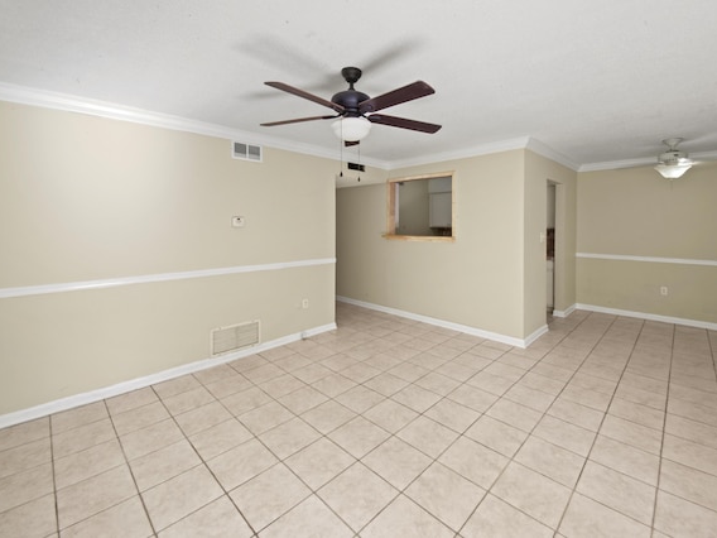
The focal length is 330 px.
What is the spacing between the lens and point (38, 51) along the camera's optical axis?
209cm

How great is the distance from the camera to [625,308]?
538 centimetres

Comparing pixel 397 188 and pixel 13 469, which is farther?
pixel 397 188

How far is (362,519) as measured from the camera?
1.75m

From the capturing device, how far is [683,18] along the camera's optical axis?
5.29 ft

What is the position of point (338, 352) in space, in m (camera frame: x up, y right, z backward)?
(-1.02, -0.23, -4.05)

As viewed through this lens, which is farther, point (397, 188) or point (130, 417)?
point (397, 188)

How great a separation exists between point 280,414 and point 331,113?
103 inches

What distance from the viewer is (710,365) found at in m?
3.49

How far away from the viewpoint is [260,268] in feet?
13.3

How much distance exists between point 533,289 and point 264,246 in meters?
3.47

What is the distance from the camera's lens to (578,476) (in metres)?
1.99

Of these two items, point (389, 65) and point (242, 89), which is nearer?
point (389, 65)

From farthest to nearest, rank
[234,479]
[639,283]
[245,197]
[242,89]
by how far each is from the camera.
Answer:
[639,283], [245,197], [242,89], [234,479]

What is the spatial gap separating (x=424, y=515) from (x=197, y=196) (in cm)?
338

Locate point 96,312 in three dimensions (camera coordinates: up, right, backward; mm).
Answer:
(-383, -2289, -3024)

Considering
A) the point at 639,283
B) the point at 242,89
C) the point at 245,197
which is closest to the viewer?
the point at 242,89

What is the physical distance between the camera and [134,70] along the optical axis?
2.31 meters

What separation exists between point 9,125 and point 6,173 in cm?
36

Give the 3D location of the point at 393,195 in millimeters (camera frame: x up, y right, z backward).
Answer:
(1251, 599, -5657)

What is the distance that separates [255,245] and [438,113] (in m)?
2.46

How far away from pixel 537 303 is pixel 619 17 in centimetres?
346

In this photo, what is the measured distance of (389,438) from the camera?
241cm
